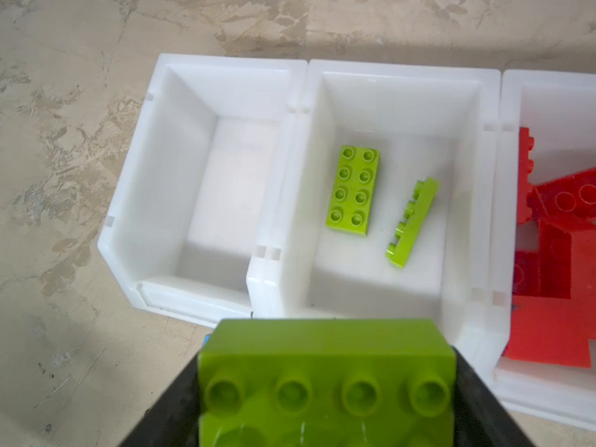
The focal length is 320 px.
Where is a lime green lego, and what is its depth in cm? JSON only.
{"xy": [426, 188], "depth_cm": 22.8}
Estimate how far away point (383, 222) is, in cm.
25.6
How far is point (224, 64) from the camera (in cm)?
23.2
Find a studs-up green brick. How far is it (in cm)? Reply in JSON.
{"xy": [328, 399], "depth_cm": 6.6}
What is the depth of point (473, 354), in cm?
17.0
